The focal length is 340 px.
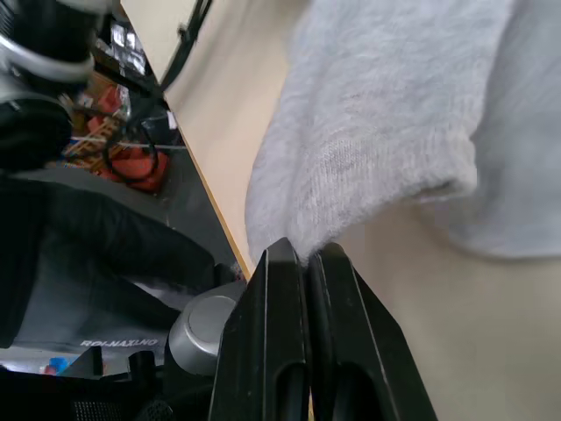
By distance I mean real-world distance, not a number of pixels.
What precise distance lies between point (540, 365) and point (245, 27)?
0.269 meters

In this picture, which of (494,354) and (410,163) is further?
(494,354)

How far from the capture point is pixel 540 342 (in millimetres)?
104

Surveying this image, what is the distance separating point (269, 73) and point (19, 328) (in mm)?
630

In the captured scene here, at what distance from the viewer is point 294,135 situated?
0.417 ft

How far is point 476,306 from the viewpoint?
0.116 m

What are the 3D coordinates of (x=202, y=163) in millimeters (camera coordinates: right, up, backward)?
(-57, 33, -253)

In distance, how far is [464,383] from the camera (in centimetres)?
11.3

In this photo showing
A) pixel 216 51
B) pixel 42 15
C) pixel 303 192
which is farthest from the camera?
pixel 216 51

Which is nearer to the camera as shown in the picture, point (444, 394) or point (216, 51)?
point (444, 394)

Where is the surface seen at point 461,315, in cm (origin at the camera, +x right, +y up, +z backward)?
(6.2, -3.7, -11.8)

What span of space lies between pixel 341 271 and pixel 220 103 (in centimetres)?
22.2

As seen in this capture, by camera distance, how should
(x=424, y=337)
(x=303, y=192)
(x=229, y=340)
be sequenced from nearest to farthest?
(x=229, y=340), (x=303, y=192), (x=424, y=337)

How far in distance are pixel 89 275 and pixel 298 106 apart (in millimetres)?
654

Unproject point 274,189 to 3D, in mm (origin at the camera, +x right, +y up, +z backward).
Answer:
(-2, 6, -116)

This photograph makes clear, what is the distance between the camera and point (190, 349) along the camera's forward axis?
1.194ft

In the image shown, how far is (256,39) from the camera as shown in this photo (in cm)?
25.2

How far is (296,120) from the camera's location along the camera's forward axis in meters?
0.131

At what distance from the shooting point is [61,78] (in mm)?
231

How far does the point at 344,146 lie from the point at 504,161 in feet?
0.194

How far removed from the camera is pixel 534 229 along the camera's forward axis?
4.26 inches

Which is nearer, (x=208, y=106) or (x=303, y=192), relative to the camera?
(x=303, y=192)

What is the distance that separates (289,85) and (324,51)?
0.020m
